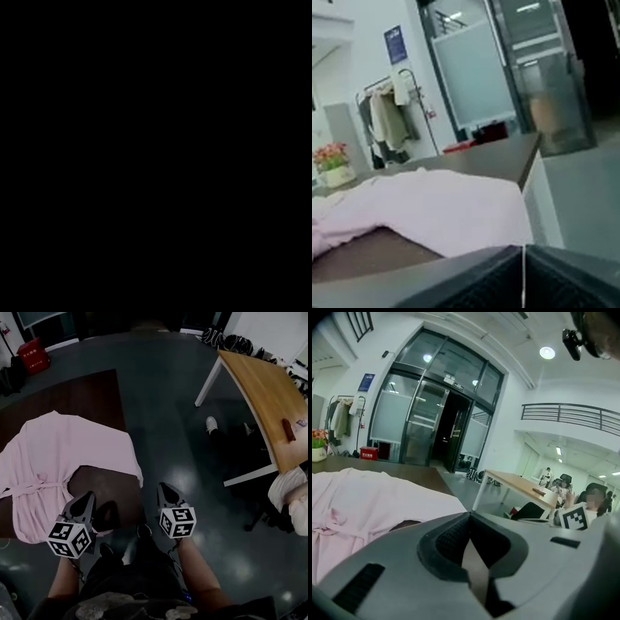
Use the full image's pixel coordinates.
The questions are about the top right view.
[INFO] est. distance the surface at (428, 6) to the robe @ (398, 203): 318.5cm
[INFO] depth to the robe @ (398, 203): 43.7cm
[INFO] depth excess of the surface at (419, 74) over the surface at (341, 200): 208.1cm
